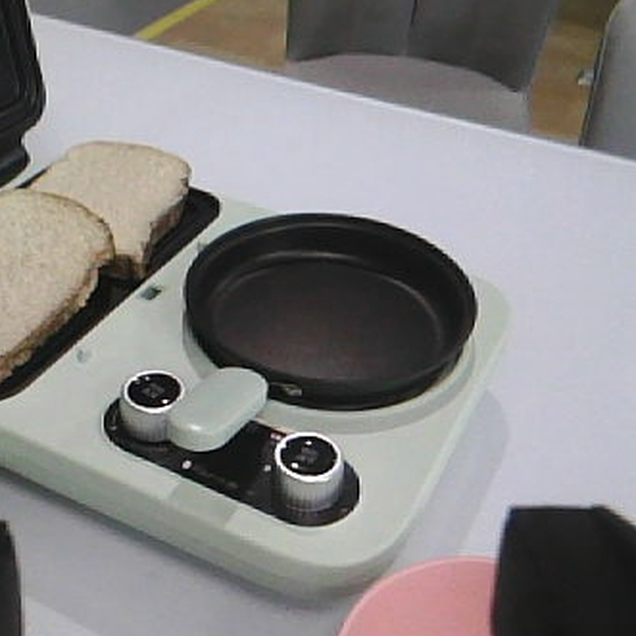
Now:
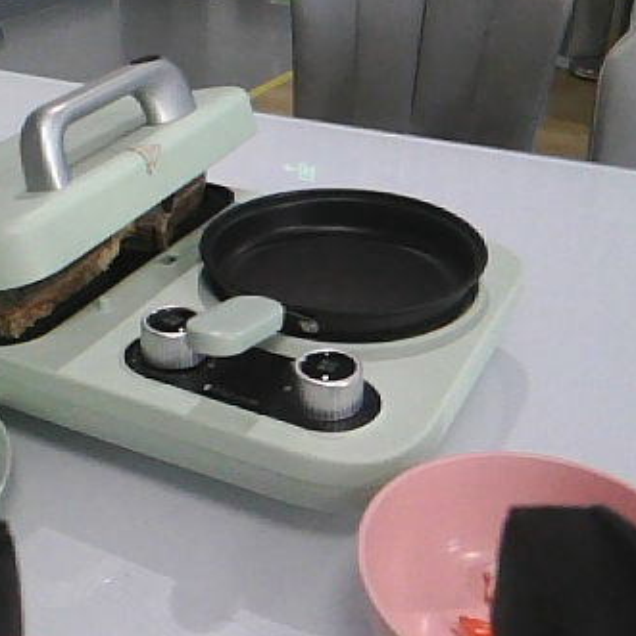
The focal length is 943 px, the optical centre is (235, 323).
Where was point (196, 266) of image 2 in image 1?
[180, 305]
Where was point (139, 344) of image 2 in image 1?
[119, 408]
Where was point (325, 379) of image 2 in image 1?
[305, 474]
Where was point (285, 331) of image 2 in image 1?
[268, 400]
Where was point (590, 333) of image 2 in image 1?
[574, 369]
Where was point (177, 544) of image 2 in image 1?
[153, 619]
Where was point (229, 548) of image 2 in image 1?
[204, 625]
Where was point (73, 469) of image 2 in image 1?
[52, 526]
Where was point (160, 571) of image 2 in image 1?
out of view
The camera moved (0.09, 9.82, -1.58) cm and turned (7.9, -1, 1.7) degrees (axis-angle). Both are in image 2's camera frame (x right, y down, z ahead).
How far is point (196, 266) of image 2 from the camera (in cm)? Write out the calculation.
In image 1: (180, 305)
Lens distortion: small
Without the rotation = (180, 305) rotated by (-7.9, 1, -1.7) degrees = (198, 437)
Parallax in y = 437 − 266 = 171 px
Pixels from centre = 437 − 323 = 114 px
Depth = (focal length × move down − pixels from centre × move ahead) ÷ parallax = (943 × 9.82 − 114 × (-1.58)) ÷ 171 = (9260.26 − (-180.12)) ÷ 171 = 9440.38 ÷ 171 = 55.2 cm
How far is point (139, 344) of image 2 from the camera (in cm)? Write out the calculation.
In image 1: (119, 408)
Lens distortion: small
Without the rotation = (119, 408) rotated by (-7.9, 1, -1.7) degrees = (138, 545)
Parallax in y = 545 − 344 = 201 px
Pixels from centre = 545 − 323 = 222 px
Depth = (focal length × move down − pixels from centre × move ahead) ÷ parallax = (943 × 9.82 − 222 × (-1.58)) ÷ 201 = (9260.26 − (-350.76)) ÷ 201 = 9611.02 ÷ 201 = 47.8 cm
